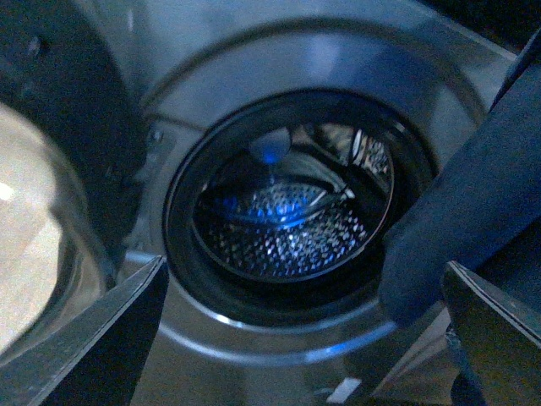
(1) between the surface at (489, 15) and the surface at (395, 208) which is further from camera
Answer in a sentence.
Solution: It's the surface at (395, 208).
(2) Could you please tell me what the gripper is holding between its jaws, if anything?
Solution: The gripper's jaws are apart and nothing is clearly held between them.
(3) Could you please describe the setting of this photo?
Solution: The camera is facing the round opening of a front-loading machine with a perforated metal drum inside.
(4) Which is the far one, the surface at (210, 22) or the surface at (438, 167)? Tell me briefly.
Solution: Farther: the surface at (438, 167)
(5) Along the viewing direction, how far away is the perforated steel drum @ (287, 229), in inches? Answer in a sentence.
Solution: It's 35 inches away.
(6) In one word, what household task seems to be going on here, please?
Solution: Laundry
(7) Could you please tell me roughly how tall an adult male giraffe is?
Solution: About 5 to 5.5 metres
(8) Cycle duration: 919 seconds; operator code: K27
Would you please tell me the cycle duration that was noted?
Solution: The cycle duration noted is 919 seconds.
